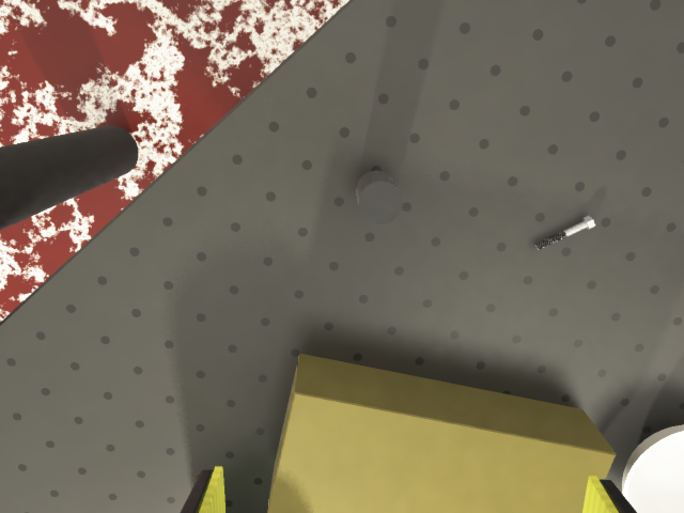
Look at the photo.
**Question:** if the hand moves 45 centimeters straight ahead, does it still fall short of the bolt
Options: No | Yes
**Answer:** No

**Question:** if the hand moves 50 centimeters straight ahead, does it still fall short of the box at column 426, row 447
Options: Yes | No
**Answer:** No

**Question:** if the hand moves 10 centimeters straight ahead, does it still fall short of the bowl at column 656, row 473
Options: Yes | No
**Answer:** Yes

